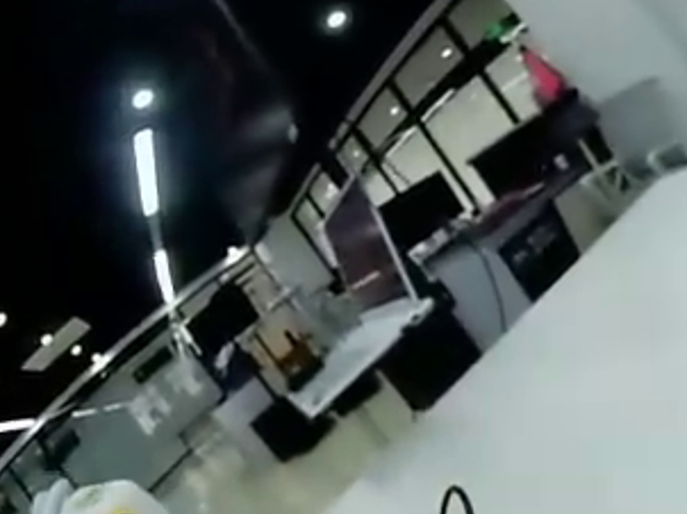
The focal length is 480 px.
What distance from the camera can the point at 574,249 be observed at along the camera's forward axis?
86.54 inches

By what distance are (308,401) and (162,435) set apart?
5006 mm

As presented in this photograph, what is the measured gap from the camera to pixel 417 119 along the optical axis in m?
4.30

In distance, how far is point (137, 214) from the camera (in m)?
3.98

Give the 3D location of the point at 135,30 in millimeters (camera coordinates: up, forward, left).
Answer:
(1289, 2362, 1259)

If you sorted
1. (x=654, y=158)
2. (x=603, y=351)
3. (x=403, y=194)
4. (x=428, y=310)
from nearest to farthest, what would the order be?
(x=603, y=351) → (x=428, y=310) → (x=654, y=158) → (x=403, y=194)

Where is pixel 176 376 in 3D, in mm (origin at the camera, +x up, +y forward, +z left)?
(-1280, 5236, 1989)

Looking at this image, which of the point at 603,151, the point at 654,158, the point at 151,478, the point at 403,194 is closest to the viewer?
the point at 654,158

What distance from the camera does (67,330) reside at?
4.22m

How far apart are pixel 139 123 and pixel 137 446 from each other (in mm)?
3622

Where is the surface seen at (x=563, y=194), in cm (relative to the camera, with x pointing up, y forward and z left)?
(33.6, 221.1, -107.2)

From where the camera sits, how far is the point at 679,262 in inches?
20.62

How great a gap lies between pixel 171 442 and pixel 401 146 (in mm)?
4039

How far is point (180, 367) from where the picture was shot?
527.9 centimetres

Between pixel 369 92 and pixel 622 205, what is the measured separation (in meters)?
2.69

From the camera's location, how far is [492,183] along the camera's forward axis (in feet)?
11.46

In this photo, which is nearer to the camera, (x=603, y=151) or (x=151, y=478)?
(x=603, y=151)

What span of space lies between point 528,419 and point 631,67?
2.18 meters

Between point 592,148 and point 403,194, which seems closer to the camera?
point 592,148

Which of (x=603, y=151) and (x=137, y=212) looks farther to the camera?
(x=137, y=212)

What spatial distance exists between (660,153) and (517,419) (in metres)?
1.82

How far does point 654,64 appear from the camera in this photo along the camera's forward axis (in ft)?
5.94

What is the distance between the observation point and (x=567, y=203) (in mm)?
2210
